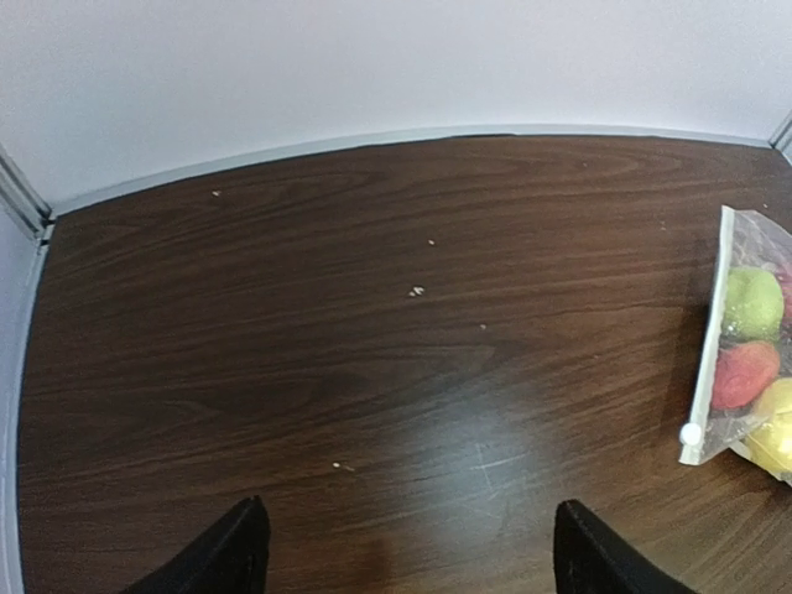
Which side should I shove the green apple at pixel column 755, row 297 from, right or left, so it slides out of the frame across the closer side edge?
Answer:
left
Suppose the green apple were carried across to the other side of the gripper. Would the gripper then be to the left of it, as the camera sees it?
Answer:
no
